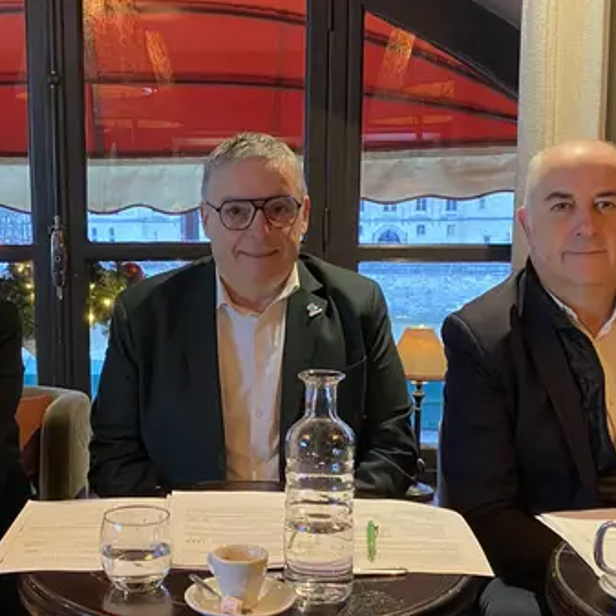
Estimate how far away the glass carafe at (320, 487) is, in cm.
134.9
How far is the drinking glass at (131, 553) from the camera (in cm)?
126.0
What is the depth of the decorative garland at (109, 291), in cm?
380.9
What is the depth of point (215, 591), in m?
1.21
